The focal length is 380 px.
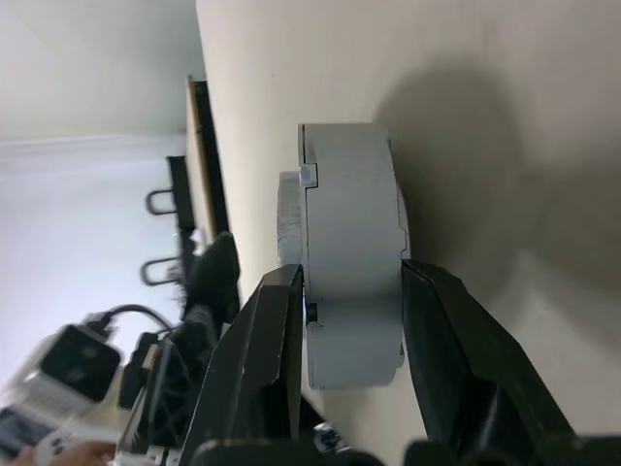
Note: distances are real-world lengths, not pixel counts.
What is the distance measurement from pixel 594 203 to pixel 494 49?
4.6 centimetres

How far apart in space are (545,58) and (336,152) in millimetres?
53

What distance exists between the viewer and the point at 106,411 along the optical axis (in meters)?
0.208

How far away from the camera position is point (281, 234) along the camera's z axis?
0.101 meters

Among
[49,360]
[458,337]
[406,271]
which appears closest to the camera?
[458,337]

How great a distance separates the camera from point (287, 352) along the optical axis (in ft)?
0.214

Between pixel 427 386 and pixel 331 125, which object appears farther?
pixel 331 125

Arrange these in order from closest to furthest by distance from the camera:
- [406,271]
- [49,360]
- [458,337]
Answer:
[458,337]
[406,271]
[49,360]

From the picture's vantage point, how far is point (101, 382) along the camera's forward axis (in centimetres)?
21.2

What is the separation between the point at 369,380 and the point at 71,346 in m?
0.183

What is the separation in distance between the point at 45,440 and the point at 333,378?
0.609 ft

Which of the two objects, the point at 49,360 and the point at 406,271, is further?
the point at 49,360

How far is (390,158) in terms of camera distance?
0.101m

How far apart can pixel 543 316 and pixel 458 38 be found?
0.259 feet

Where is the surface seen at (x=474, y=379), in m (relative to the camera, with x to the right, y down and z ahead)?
(0.028, 0.024, 0.061)

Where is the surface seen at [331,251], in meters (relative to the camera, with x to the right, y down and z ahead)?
(0.006, 0.004, 0.092)

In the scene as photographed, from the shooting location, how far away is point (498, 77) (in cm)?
9.6

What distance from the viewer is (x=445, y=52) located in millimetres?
111

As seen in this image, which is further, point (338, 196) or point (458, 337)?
point (338, 196)

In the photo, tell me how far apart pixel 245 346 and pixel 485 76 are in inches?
3.56

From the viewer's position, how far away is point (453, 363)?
6.5 centimetres

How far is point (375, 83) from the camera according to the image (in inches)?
5.91

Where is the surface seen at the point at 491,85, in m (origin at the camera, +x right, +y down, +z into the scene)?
(0.048, -0.038, 0.097)
